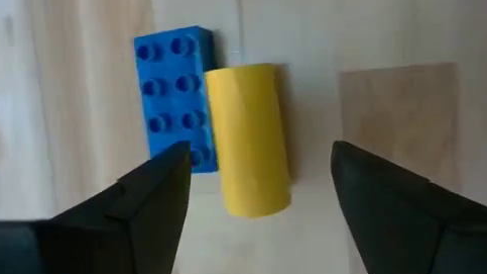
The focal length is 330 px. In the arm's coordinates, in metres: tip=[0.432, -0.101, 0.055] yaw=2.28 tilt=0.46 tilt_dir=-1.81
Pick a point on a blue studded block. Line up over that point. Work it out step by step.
Blue studded block: pixel (175, 57)
Where the gripper would land: (275, 151)
Error right in the picture: about -0.042 m
Error up in the picture: about 0.039 m
Picture right, in the arm's axes = (cos(yaw), sin(yaw)) = (cos(2.28), sin(2.28)) = (-0.651, 0.759)
Picture up, in the arm's axes = (-sin(yaw), cos(yaw)) = (-0.759, -0.651)
Move = error right * picture right + error up * picture up = -0.042 * (-0.651, 0.759) + 0.039 * (-0.759, -0.651) = (-0.002, -0.057) m
New position = tip + move = (0.432, -0.101) + (-0.002, -0.057) = (0.430, -0.158) m
Distance to move = sqrt((-0.002)^2 + (-0.057)^2) = 0.057 m
Lined up to begin with (within 0.02 m)? 0.057 >= 0.02, so no
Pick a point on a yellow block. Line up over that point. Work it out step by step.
Yellow block: pixel (241, 87)
Where the gripper would land: (275, 151)
Error right in the picture: about -0.012 m
Error up in the picture: about 0.025 m
Picture right, in the arm's axes = (cos(yaw), sin(yaw)) = (cos(2.28), sin(2.28)) = (-0.651, 0.759)
Picture up, in the arm's axes = (-sin(yaw), cos(yaw)) = (-0.759, -0.651)
Move = error right * picture right + error up * picture up = -0.012 * (-0.651, 0.759) + 0.025 * (-0.759, -0.651) = (-0.011, -0.025) m
New position = tip + move = (0.432, -0.101) + (-0.011, -0.025) = (0.421, -0.126) m
Distance to move = sqrt((-0.011)^2 + (-0.025)^2) = 0.027 m
Lined up to begin with (within 0.02 m)? 0.027 >= 0.02, so no
